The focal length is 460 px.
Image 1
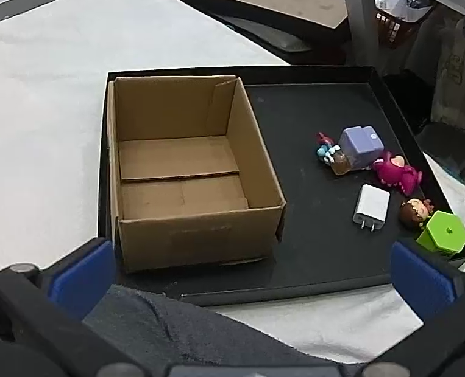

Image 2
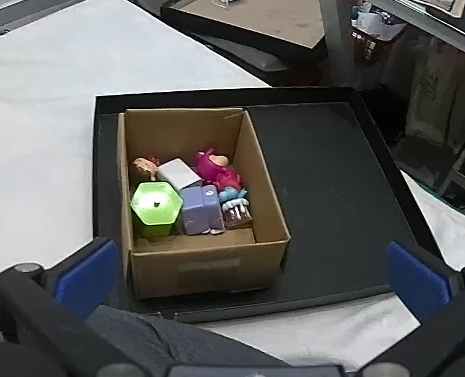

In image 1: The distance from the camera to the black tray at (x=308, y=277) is 48.9 cm.
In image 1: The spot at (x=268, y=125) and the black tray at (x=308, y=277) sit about 24.5 cm from each other.
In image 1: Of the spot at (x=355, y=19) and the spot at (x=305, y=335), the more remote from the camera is the spot at (x=355, y=19).
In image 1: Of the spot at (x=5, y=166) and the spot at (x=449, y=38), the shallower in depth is the spot at (x=5, y=166).
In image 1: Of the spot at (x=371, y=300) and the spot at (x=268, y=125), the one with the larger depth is the spot at (x=268, y=125).
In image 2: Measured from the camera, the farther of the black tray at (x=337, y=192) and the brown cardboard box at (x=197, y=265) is the black tray.
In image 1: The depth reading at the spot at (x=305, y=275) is 49.0 cm.
